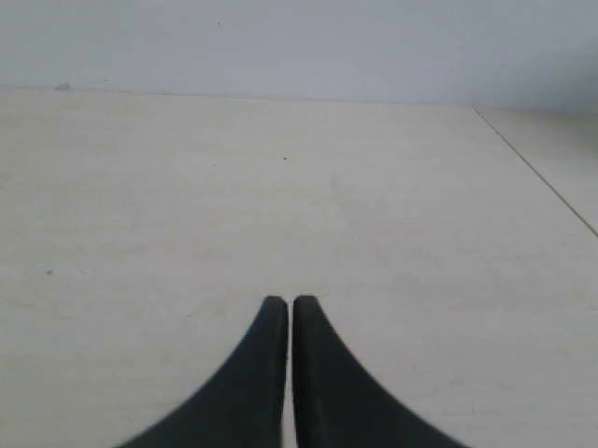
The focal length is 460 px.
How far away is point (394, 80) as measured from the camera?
0.656 meters

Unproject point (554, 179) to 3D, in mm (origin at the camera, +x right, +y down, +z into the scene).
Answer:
(294, -29, 533)

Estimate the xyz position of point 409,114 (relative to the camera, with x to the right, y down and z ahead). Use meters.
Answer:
(0.159, -0.129, 0.655)

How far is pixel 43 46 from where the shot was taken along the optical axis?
58.4cm

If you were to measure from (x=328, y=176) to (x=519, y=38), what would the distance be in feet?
1.199

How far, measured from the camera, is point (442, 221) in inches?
17.50

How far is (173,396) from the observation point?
0.274 metres

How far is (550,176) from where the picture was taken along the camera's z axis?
53.8cm

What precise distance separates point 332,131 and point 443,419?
0.384 meters

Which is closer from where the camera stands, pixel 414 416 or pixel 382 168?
pixel 414 416

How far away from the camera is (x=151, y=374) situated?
0.284 m

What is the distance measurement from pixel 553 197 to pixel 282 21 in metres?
0.381

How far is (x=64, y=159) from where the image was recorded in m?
0.478

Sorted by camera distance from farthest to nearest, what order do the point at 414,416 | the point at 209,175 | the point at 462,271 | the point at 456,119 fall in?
1. the point at 456,119
2. the point at 209,175
3. the point at 462,271
4. the point at 414,416

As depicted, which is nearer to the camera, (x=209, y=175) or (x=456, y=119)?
(x=209, y=175)

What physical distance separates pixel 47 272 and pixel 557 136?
2.071 feet

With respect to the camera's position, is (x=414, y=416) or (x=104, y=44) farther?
(x=104, y=44)

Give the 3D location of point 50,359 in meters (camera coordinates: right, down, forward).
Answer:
(-0.152, 0.096, 0.287)

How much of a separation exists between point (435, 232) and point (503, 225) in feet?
0.240

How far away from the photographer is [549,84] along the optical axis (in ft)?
2.262

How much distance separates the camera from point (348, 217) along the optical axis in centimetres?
43.5

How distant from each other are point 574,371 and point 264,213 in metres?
0.268

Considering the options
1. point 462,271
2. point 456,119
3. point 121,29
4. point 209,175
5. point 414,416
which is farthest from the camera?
point 456,119
